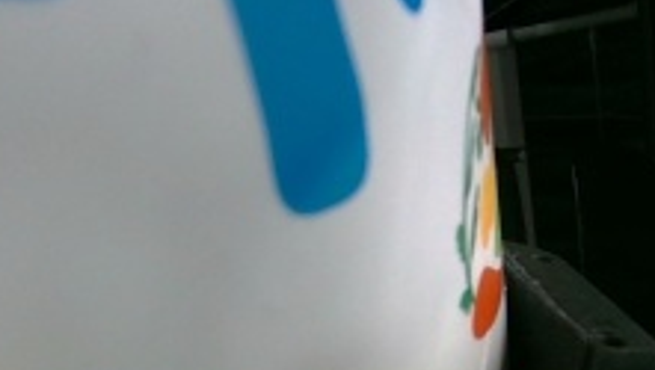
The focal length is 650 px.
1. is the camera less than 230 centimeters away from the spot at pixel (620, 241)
yes
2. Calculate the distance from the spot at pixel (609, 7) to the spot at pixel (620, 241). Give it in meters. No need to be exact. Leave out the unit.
0.70
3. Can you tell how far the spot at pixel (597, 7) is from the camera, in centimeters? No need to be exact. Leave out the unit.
192
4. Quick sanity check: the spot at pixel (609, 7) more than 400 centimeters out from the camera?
no
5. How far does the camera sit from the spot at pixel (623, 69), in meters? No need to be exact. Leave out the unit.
1.84
